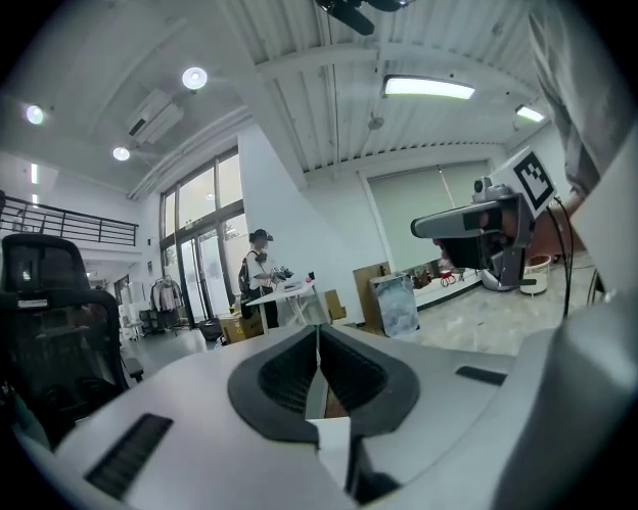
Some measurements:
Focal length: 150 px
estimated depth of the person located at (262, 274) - 1.8 meters.
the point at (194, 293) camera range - 3.1 meters.
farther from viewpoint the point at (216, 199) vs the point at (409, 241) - The point at (216, 199).
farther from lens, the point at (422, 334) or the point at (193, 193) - The point at (193, 193).
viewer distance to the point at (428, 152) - 2.3 meters.
